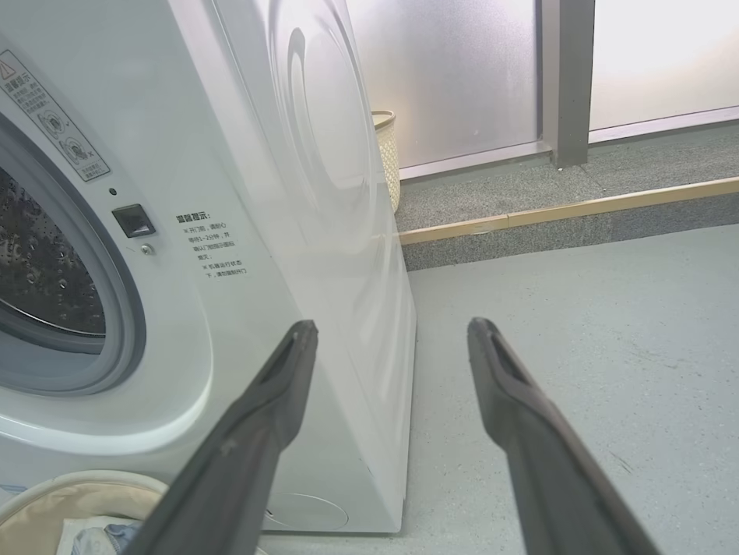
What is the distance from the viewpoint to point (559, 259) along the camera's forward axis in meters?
0.92

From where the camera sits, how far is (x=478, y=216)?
3.144ft

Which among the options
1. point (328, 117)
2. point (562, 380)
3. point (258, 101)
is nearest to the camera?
point (258, 101)

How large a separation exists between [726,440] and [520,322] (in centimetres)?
37.1

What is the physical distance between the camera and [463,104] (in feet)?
3.62

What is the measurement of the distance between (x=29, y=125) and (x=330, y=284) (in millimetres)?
235

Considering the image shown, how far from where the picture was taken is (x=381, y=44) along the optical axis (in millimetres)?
1047

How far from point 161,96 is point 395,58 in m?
1.01

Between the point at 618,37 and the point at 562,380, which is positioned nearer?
the point at 562,380

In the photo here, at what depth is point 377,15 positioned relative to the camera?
100.8 centimetres

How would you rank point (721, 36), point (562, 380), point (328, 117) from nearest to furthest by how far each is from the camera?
point (328, 117), point (562, 380), point (721, 36)

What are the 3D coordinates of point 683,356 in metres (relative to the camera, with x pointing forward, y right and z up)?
(0.615, 0.538, -0.136)

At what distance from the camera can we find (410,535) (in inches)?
19.99

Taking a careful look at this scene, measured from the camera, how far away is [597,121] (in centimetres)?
108.1

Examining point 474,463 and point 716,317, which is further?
point 716,317

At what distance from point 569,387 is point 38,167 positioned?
2.369 feet

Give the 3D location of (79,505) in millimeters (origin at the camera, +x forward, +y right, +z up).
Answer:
(486, -364, -286)

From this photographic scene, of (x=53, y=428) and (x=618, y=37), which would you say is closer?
(x=53, y=428)

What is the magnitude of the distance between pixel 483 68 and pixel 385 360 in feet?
3.03

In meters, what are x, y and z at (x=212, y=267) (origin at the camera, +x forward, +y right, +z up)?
(0.270, -0.107, 0.007)

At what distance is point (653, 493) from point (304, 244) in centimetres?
54.6

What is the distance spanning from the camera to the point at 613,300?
0.77 meters

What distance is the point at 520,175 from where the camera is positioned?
108.3 cm
